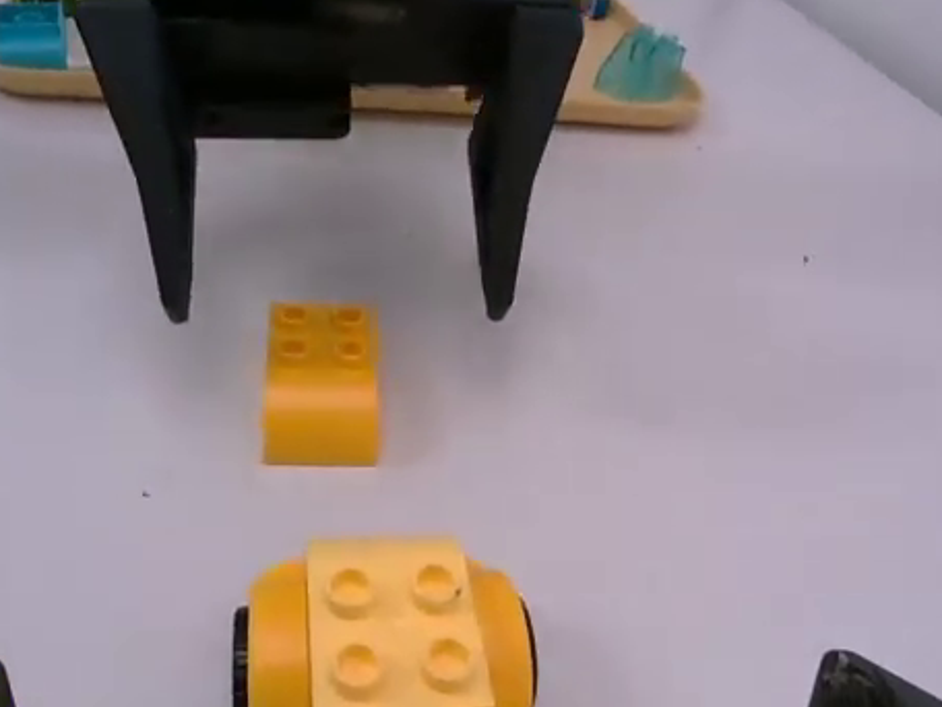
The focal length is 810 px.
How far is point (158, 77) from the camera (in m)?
0.196
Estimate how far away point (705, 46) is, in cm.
54.3
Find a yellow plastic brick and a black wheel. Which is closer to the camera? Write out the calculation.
Yellow plastic brick: at (321, 369), depth ≈ 22.8 cm
Black wheel: at (244, 612), depth ≈ 16.2 cm
Comparison: 16.2 < 22.8
Closer: black wheel
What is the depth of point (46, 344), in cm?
25.6
